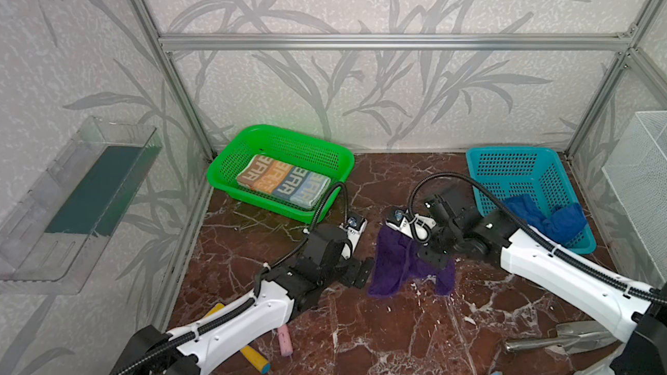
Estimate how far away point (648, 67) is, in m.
0.915
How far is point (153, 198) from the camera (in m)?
0.992
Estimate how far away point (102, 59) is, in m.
0.799
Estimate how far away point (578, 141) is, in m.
1.226
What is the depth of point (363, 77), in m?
1.076
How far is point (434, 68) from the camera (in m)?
1.057
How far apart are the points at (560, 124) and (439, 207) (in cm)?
79.2
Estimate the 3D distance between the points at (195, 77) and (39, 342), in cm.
71.0
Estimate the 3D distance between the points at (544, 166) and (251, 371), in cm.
93.8
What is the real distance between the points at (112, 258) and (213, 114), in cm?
50.7
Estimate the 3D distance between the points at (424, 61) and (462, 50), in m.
0.102
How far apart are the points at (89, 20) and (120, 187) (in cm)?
37.2
